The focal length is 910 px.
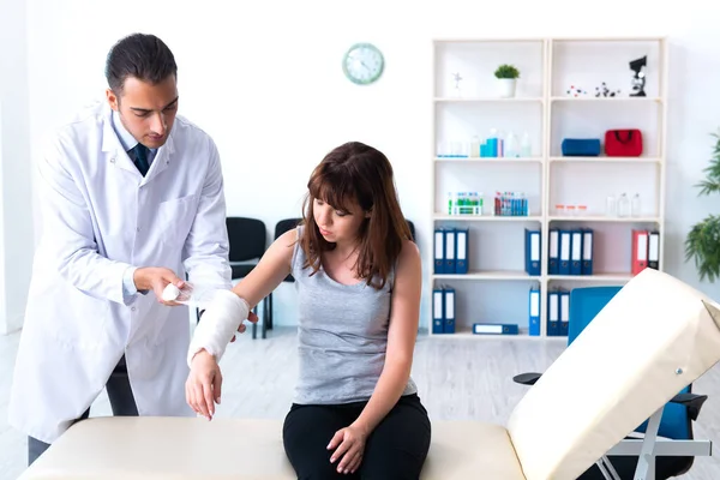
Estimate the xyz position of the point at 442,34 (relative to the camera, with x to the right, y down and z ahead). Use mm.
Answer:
(474, -1185, 5215)

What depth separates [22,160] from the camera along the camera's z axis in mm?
5457

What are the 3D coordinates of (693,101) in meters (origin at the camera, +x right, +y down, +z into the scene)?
(1.89, -0.79, 5.15)

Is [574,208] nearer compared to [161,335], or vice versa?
[161,335]

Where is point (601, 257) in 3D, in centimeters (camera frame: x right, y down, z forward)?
(142, 10, 532)

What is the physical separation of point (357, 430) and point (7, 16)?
434 centimetres

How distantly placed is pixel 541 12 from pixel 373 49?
0.98m

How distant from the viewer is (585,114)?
523 centimetres

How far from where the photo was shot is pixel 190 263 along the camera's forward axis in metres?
2.20

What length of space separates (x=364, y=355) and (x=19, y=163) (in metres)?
4.03

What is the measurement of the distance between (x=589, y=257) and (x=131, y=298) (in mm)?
3584

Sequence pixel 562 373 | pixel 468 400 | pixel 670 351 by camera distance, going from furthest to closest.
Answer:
pixel 468 400 → pixel 562 373 → pixel 670 351

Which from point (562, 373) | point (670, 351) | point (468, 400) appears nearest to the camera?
point (670, 351)

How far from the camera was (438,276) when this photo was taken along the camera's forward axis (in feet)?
17.0

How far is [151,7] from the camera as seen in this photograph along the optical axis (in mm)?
5332

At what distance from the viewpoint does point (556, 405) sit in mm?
1921

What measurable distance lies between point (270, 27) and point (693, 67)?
243 cm

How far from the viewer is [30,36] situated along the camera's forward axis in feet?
17.9

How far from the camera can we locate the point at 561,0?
515 centimetres

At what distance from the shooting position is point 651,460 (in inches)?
69.8

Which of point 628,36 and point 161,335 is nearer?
point 161,335

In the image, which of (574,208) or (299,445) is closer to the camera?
(299,445)

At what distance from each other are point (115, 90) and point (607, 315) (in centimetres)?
121
